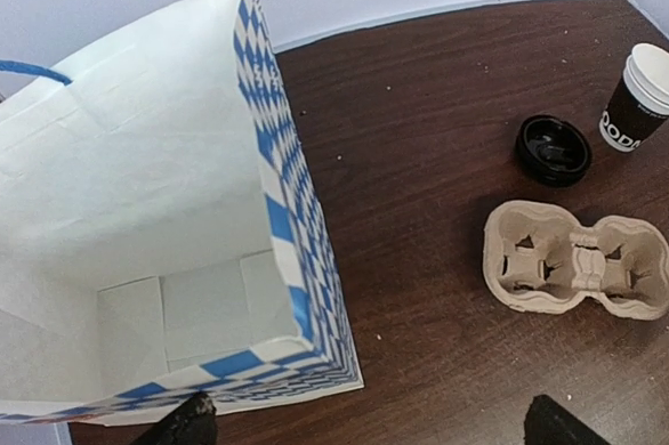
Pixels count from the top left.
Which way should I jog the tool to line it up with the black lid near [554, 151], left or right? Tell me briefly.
Right.
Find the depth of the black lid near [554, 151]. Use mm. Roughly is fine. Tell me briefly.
Around 399 mm.
